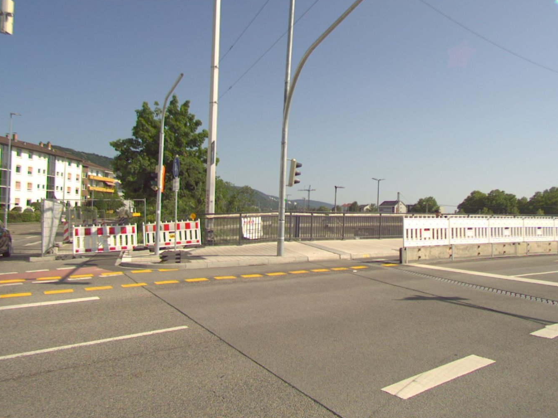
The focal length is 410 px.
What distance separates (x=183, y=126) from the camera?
110 ft

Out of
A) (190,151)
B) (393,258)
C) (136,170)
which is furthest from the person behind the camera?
(190,151)

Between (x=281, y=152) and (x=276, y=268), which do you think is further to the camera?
(x=281, y=152)

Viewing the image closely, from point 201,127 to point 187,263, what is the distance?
2423 cm

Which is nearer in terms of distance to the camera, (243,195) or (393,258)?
(393,258)

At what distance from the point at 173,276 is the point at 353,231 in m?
11.7

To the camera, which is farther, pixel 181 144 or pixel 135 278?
pixel 181 144

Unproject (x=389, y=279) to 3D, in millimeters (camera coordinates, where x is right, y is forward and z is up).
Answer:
(2711, 10092, -1679)

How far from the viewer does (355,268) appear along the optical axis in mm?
12179

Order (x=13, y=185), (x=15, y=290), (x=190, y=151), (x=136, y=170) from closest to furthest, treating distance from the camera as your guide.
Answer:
1. (x=15, y=290)
2. (x=136, y=170)
3. (x=190, y=151)
4. (x=13, y=185)

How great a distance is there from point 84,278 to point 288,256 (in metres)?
6.42

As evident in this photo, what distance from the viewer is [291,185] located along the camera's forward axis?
45.0 ft

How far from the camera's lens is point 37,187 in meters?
79.6

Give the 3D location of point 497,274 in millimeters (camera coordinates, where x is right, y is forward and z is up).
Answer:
(5824, 11006, -1690)

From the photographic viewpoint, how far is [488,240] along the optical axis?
49.8 feet

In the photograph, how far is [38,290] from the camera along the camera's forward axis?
28.7ft

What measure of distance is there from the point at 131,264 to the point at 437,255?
385 inches

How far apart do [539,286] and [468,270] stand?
299cm

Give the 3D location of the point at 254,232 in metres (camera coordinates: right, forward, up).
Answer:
(-1.10, 18.46, -1.02)

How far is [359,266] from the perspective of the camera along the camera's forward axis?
12.7m

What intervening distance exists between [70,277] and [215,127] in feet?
30.9

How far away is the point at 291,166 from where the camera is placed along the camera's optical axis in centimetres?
1379

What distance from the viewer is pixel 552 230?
17204 millimetres
